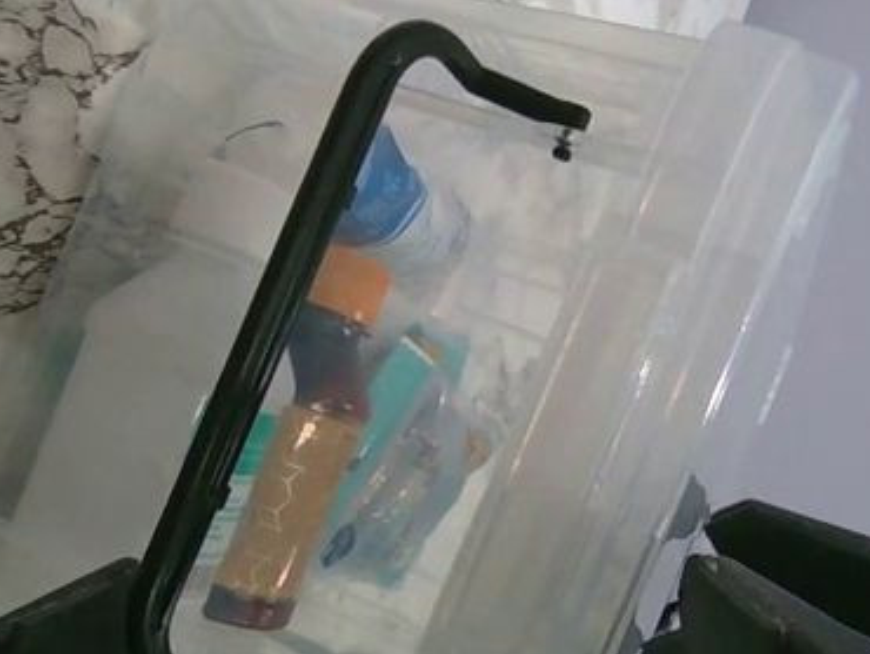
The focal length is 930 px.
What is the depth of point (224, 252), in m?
0.193
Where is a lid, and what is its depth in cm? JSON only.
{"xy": [349, 288], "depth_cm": 21.3}
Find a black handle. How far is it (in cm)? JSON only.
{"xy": [412, 41], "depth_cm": 13.1}
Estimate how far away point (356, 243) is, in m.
0.212
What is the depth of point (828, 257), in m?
0.726
